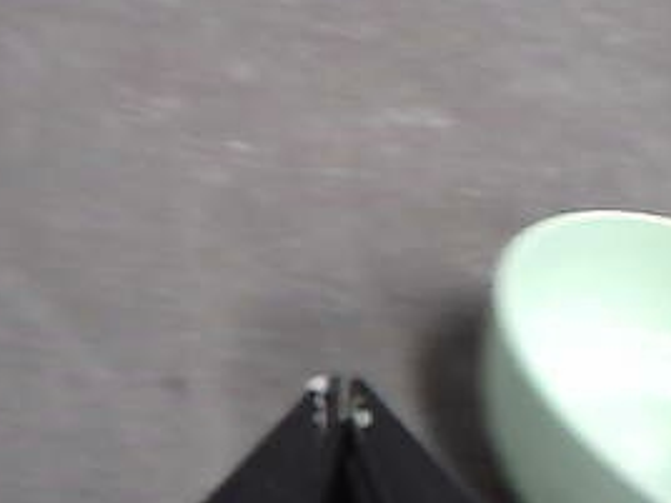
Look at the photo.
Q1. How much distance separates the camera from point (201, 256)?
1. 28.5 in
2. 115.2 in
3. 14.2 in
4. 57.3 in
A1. 3.

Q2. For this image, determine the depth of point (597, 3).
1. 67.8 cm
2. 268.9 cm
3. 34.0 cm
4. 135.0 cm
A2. 1.

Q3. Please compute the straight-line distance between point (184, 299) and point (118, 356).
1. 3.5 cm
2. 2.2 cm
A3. 1.

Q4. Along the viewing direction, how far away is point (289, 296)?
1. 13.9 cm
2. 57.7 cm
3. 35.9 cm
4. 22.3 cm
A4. 3.

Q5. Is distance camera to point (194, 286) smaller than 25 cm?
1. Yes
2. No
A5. 2.

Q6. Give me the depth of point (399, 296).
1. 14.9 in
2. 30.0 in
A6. 1.

